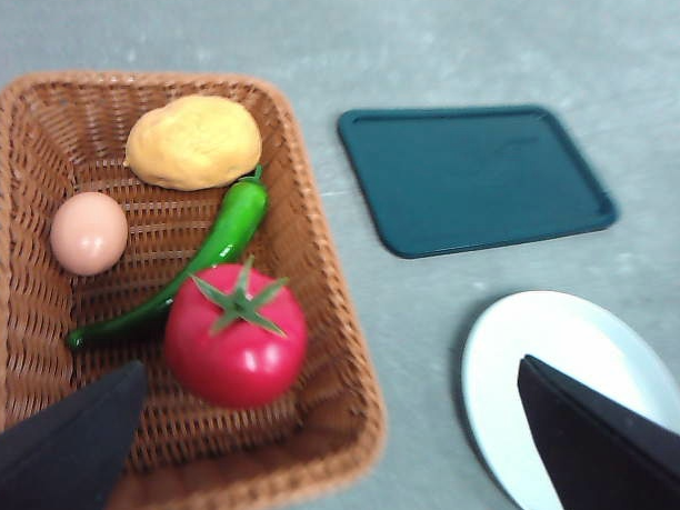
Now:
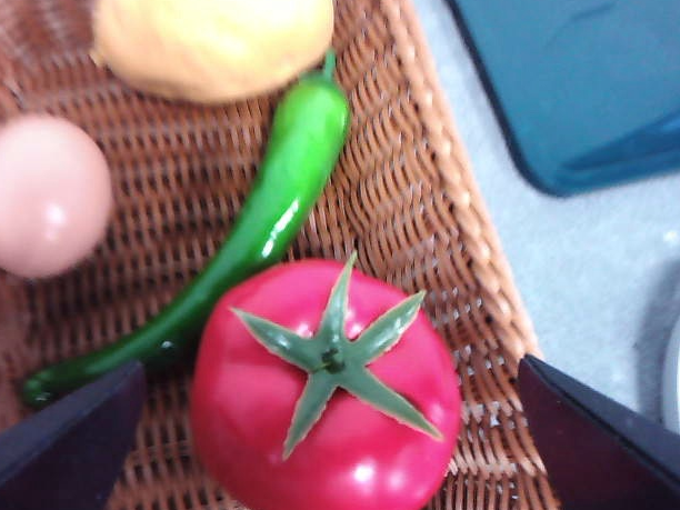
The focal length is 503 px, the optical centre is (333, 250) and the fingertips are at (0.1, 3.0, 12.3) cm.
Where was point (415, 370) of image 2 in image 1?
[280, 314]
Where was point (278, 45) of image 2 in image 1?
[227, 161]
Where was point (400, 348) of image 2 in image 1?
[274, 305]
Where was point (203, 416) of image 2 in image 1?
[172, 337]
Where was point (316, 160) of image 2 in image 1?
[245, 221]
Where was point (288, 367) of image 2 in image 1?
[215, 307]
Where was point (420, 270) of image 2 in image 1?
[302, 284]
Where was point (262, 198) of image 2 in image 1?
[213, 240]
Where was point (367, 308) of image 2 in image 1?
[259, 285]
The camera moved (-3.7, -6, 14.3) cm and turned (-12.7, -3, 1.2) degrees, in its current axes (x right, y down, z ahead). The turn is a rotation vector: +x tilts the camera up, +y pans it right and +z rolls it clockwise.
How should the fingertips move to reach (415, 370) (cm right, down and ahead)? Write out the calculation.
Same point in image 1: (280, 314)
Lens distortion: small
With the camera's turn undone = (280, 314) rotated by (12.7, 3, -1.2) degrees = (307, 203)
Disparity in y = 203 - 370 = -167 px
Pixels from centre = 203 - 250 = -47 px
Depth = (focal length · move down - pixels from centre · move ahead) / disparity = (503 · (-6) - (-47) · 14.3) / (-167) = (-3018 - (-672.1)) / (-167) = -2345.9 / (-167) = 14.0 cm
Right of the camera = (x - centre x) · depth / focal length = (415 - 333) · 14.0 / 503 = 2.3 cm
Down from the camera = (y - centre y) · depth / focal length = (370 - 250) · 14.0 / 503 = 3.3 cm
Offset = (right, down, depth) - fingertips = (2.3, 3.3, 14.0) - (0.1, 3.0, 12.3) = (2.2, 0.3, 1.7) cm
Would the fingertips close on that exact spot? no
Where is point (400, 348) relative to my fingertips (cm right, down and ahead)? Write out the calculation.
Same point in image 1: (274, 305)
Lens distortion: small
With the camera's turn undone = (274, 305) rotated by (12.7, 3, -1.2) degrees = (301, 194)
Disparity in y = 194 - 348 = -154 px
Pixels from centre = 194 - 250 = -56 px
Depth = (focal length · move down - pixels from centre · move ahead) / disparity = (503 · (-6) - (-56) · 14.3) / (-154) = (-3018 - (-800.8)) / (-154) = -2217.2 / (-154) = 14.4 cm
Right of the camera = (x - centre x) · depth / focal length = (400 - 333) · 14.4 / 503 = 1.9 cm
Down from the camera = (y - centre y) · depth / focal length = (348 - 250) · 14.4 / 503 = 2.8 cm
Offset = (right, down, depth) - fingertips = (1.9, 2.8, 14.4) - (0.1, 3.0, 12.3) = (1.8, -0.2, 2.1) cm
Would the fingertips close on that exact spot? no
